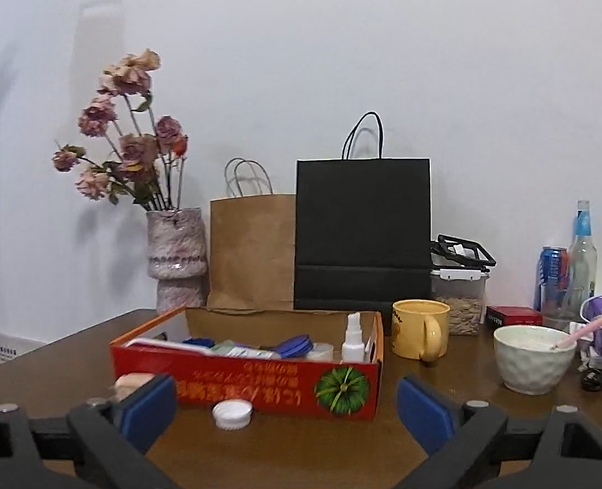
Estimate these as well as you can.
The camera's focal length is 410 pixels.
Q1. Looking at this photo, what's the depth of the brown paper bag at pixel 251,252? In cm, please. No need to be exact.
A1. The depth of the brown paper bag at pixel 251,252 is 85 centimetres.

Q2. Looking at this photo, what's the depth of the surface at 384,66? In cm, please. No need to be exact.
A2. The depth of the surface at 384,66 is 82 centimetres.

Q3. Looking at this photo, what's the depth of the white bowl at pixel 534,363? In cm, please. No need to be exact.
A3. The depth of the white bowl at pixel 534,363 is 43 centimetres.

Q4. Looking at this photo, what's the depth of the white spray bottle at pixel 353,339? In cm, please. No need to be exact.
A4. The depth of the white spray bottle at pixel 353,339 is 49 centimetres.

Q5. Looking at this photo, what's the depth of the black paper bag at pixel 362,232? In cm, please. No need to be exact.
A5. The depth of the black paper bag at pixel 362,232 is 75 centimetres.

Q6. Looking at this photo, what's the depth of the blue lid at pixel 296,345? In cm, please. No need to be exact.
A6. The depth of the blue lid at pixel 296,345 is 57 centimetres.

